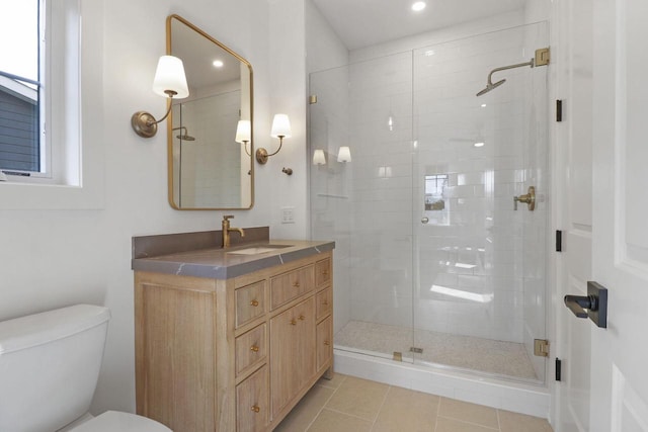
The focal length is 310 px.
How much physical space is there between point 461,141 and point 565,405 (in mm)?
1895

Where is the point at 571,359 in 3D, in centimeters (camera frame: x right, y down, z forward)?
(109, 63, 135)

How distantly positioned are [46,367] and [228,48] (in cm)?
188

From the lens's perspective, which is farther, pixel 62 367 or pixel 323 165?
pixel 323 165

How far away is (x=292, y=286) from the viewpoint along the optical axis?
1608 mm

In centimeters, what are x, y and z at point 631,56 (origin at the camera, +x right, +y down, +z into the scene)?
(52, -27, 53)

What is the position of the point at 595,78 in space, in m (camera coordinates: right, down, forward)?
(0.60, -0.30, 0.68)

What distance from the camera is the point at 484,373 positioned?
1925mm

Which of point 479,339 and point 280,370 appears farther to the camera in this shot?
point 479,339

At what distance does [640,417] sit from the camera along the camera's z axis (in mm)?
495

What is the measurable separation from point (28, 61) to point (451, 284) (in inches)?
115

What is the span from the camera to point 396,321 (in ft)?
9.00

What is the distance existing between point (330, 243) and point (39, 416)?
147 cm

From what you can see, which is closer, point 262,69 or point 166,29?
point 166,29

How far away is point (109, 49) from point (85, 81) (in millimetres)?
206

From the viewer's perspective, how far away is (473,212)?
8.44 feet

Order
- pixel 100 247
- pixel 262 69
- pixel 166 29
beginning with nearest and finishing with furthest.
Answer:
1. pixel 100 247
2. pixel 166 29
3. pixel 262 69

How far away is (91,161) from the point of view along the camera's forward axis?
4.08 ft

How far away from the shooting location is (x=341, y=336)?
2.54 metres

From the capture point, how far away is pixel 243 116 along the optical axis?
210cm

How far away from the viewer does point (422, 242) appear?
2703 mm

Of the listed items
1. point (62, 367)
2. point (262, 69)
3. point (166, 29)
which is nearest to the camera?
point (62, 367)

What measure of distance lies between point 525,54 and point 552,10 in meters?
0.71
